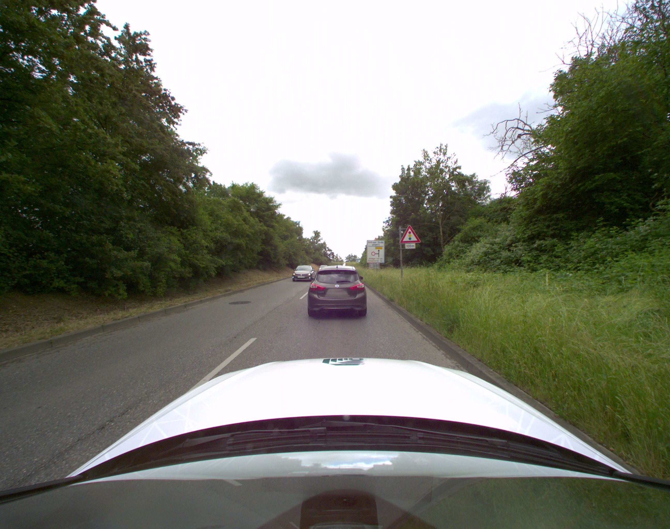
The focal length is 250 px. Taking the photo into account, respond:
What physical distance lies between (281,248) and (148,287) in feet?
64.6

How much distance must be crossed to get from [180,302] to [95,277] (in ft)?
8.71

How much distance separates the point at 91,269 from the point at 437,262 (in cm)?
2591

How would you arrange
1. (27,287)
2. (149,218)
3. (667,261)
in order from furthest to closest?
(149,218), (27,287), (667,261)

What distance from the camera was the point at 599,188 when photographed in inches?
439

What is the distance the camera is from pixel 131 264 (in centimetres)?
839

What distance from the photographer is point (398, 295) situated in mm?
8891

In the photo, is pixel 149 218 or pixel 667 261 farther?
pixel 149 218

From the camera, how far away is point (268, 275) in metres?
25.4

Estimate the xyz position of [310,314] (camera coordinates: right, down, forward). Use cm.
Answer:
(-89, 153, 753)

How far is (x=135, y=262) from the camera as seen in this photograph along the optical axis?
27.0 ft

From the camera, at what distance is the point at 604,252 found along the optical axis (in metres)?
8.83

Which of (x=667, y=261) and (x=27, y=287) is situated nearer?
(x=667, y=261)

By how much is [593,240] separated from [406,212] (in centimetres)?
2087

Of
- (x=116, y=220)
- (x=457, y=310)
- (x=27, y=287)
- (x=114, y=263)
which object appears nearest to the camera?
(x=457, y=310)

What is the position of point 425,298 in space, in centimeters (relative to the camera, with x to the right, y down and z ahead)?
(222, 91, 648)

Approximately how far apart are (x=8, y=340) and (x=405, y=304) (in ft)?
28.9

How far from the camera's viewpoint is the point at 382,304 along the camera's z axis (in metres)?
9.53

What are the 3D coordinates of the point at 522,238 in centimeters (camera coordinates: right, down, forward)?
(987, -133, 1350)

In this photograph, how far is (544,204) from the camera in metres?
13.1

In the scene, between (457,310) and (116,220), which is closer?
(457,310)

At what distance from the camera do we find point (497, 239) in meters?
14.2

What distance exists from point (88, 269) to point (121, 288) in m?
1.14
